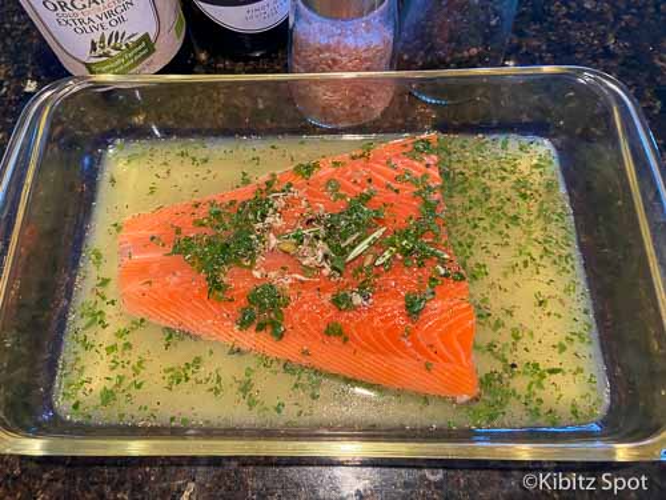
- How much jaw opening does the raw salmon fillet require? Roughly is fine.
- 12 centimeters
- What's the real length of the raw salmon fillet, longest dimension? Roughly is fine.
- 20 centimeters
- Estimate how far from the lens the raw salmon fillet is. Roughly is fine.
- 50 centimeters
